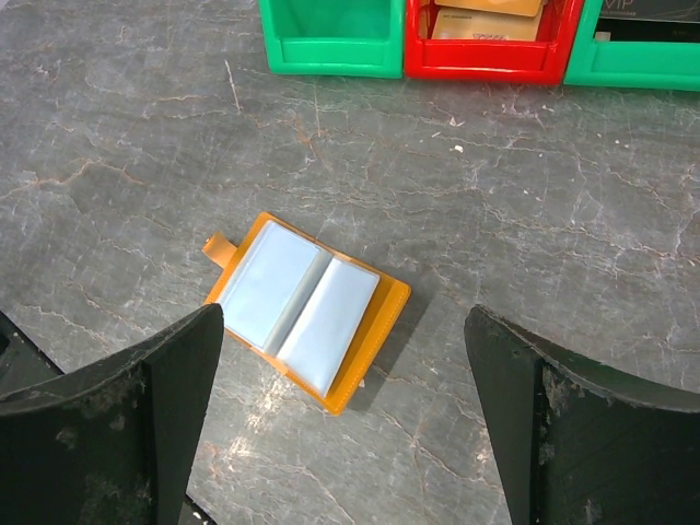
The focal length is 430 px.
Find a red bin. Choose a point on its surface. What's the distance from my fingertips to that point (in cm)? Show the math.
Where the fingertips would meet: at (342, 314), depth: about 14.9 cm
Red bin: at (523, 62), depth: about 31.5 cm
Ahead = object depth - fingertip depth = 31.5 - 14.9 = 16.6 cm
Right of the fingertips: about 13.2 cm
Down from the fingertips: about -16.7 cm
Straight-line distance = sqrt(ahead^2 + right^2 + down^2) = sqrt(16.6^2 + 13.2^2 + (-16.7)^2) = 27.0 cm
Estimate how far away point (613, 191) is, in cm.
31.6
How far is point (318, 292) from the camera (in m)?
0.336
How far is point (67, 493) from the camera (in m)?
0.068
